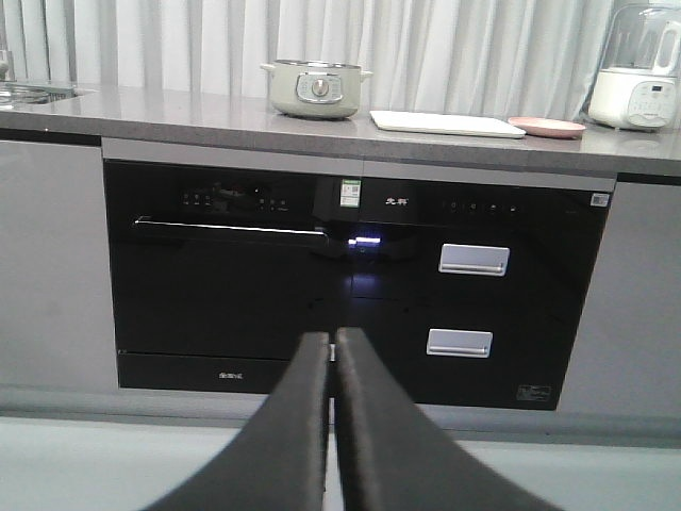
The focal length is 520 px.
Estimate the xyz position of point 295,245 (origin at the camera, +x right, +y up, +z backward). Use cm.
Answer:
(-7.7, -2.9, -124.3)

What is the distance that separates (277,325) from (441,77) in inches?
38.48

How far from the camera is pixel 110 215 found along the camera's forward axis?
1.220 metres

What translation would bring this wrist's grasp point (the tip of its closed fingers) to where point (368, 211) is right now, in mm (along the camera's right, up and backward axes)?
(96, 81, -1117)

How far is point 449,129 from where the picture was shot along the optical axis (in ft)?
4.285

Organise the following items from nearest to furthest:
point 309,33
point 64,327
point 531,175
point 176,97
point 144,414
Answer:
1. point 531,175
2. point 64,327
3. point 144,414
4. point 176,97
5. point 309,33

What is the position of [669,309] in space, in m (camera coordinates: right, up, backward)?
(0.861, -0.192, -1.334)

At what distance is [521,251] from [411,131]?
397mm

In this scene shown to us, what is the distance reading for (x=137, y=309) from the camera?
1.306 metres

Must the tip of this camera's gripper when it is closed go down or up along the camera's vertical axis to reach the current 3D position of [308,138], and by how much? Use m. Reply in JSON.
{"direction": "up", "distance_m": 0.239}

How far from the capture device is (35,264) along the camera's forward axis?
125.8 centimetres

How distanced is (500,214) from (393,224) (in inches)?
10.00

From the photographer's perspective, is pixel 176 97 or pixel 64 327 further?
pixel 176 97

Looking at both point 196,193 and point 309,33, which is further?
point 309,33

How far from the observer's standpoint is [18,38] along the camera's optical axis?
1.702 m

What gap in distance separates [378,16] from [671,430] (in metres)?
1.494

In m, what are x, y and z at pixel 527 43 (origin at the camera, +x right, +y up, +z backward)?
(0.633, 0.605, -1.683)

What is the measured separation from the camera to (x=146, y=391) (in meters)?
1.403

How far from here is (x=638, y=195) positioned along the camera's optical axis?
1.226 m

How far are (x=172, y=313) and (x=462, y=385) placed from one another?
2.568ft

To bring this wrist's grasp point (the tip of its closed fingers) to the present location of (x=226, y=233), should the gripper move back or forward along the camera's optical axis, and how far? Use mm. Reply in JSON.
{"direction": "forward", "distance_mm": 1111}

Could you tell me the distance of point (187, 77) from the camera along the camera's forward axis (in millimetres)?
1746

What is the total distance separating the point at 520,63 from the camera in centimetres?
170.4

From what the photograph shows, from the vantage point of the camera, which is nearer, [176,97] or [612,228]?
[612,228]

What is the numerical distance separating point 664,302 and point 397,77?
39.39 inches

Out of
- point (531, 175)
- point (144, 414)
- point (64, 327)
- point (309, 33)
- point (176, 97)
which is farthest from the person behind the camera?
point (309, 33)

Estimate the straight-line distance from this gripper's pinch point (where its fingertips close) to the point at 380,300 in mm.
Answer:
1217
